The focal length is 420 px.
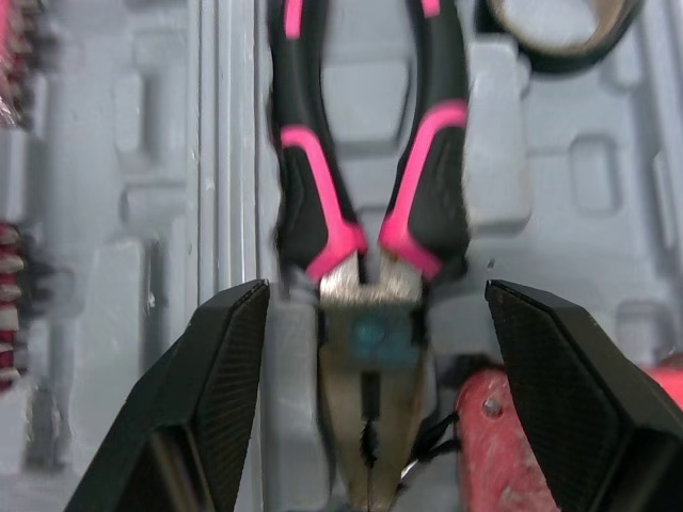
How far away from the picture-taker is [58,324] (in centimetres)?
11.6

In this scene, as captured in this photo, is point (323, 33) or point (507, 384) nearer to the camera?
point (507, 384)

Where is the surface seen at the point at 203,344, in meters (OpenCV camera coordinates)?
(-0.025, 0.016, 0.074)

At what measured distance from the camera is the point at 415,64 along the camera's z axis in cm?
11.9

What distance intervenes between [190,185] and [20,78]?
0.07 meters

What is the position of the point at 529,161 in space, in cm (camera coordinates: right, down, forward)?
(5.1, -2.6, 11.1)

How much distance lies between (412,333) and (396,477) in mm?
35

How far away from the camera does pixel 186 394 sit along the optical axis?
0.207 ft

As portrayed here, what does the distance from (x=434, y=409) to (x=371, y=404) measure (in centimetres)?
1.9

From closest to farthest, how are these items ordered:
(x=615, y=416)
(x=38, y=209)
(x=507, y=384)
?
(x=615, y=416) < (x=507, y=384) < (x=38, y=209)

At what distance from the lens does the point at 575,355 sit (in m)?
0.07

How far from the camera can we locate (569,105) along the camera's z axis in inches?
4.41

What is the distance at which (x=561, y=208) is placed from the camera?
0.11 m

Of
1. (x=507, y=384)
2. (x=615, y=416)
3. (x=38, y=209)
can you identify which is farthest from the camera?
(x=38, y=209)

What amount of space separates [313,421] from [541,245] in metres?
0.07

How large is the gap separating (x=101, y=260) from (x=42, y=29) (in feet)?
0.26

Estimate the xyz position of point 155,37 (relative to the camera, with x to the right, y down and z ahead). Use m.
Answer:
(-0.057, -0.066, 0.125)

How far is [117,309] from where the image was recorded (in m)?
0.11

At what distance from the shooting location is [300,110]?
0.11 meters

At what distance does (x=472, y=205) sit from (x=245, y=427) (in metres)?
0.08

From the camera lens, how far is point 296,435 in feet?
0.35

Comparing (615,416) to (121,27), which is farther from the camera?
(121,27)
